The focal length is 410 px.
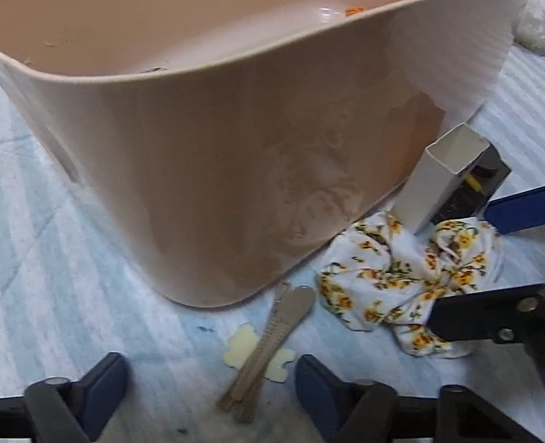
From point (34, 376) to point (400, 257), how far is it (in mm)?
153

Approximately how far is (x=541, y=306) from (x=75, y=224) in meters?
0.191

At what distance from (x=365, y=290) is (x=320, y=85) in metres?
0.086

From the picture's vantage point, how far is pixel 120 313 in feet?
0.502

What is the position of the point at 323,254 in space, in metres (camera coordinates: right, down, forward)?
(0.022, 0.014, 0.174)

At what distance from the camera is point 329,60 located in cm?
8.4

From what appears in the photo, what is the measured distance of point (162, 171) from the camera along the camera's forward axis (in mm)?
87

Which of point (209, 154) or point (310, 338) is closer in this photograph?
point (209, 154)

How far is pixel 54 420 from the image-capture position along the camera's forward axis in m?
0.068

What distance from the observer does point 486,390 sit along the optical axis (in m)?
0.144

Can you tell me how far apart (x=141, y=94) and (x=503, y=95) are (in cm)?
29.9

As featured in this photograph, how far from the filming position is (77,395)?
88mm

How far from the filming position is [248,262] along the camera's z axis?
0.438ft

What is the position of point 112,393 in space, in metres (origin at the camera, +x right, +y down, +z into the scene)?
(-0.049, 0.053, 0.112)

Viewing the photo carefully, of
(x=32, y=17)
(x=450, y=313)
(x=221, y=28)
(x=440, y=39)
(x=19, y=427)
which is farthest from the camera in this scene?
(x=221, y=28)

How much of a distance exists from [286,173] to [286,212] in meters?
0.019

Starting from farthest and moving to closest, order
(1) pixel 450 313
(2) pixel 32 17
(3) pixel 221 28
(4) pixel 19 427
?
(3) pixel 221 28
(2) pixel 32 17
(1) pixel 450 313
(4) pixel 19 427

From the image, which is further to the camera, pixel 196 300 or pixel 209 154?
pixel 196 300

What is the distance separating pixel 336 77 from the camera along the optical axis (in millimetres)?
90

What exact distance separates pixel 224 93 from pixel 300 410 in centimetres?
11.2

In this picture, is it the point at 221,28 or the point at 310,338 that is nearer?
the point at 310,338

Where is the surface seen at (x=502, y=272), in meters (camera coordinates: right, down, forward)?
(0.114, 0.021, 0.179)

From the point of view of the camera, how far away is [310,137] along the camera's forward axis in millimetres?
102
